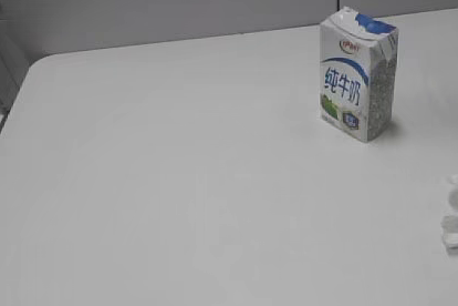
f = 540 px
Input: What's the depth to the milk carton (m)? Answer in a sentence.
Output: The milk carton lies at roughly 0.450 m from the camera.
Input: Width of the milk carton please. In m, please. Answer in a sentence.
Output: The estimated width of the milk carton is 0.067 m.
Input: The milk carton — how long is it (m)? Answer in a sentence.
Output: Physically, the milk carton is about 0.110 m in length.
